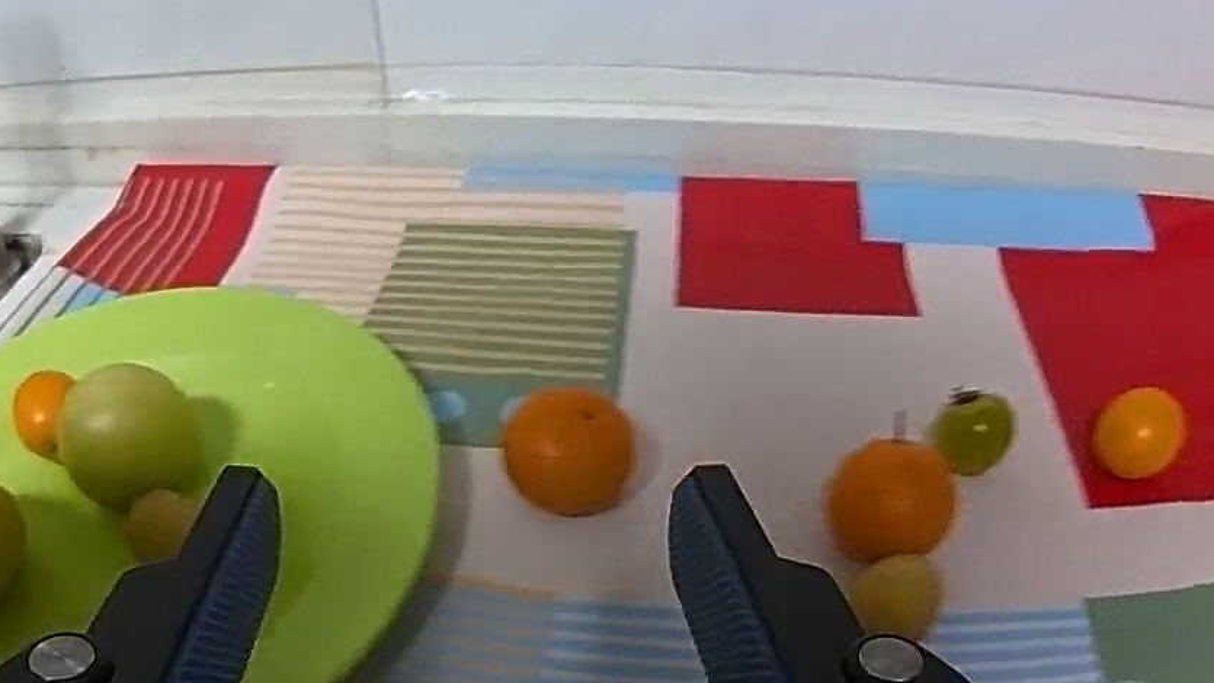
If you convert top-origin pixel y to y-up coordinates using y' = height - y, which has the larger y', the pale fruit @ (897, 590) or the large green fruit @ (125, 433)?
the large green fruit
To touch the small brownish fruit @ (157, 519) and then the pale fruit @ (897, 590), should the gripper travel to the right or left?
right
To make the large green fruit @ (125, 433)'s bounding box enclose the small yellow-orange fruit @ (1137, 433) as well, do you extend it on the left or right side?
right
Of the two upright gridlines in a rule-of-thirds overlay, which one, right or left, is more distant from the large green fruit @ (125, 433)?
right
If the orange @ (570, 449) were shoved sideways into the pale fruit @ (897, 590), which side of the orange @ (570, 449) would take the hit, left or right, as the camera sees it?
right
Which sits closer to the frame's right border: the small brownish fruit @ (157, 519) or the small yellow-orange fruit @ (1137, 433)?
the small yellow-orange fruit
